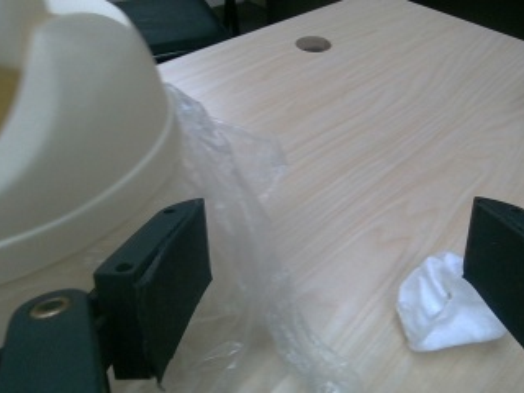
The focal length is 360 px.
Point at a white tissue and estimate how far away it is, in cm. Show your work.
Location: (449, 318)
Edges: (431, 258), (460, 345)
Size in the image = √((460 - 431)² + (345 - 258)²) = 92 px
Real size ≈ 5.3 cm
Depth = focal length × real size / size in the image = 360 × 5.3 / 92 = 20.7 cm
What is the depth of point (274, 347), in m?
0.209
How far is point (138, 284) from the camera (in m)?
0.065
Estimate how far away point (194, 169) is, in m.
0.159
